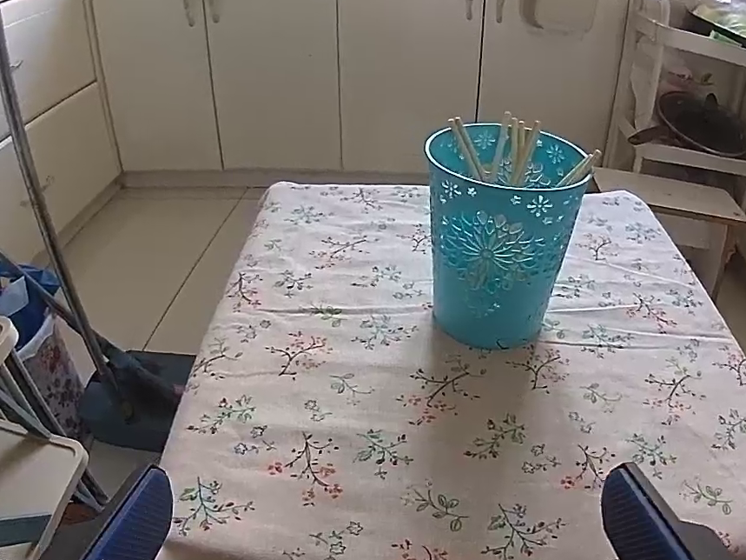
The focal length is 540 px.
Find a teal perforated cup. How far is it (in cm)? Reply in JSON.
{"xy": [505, 240], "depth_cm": 37.6}
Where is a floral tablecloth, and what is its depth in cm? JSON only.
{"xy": [388, 431], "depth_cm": 38.5}
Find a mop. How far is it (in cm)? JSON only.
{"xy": [39, 188], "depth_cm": 54.8}
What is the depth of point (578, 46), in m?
1.188
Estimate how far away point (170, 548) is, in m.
0.298
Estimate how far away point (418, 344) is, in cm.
46.0
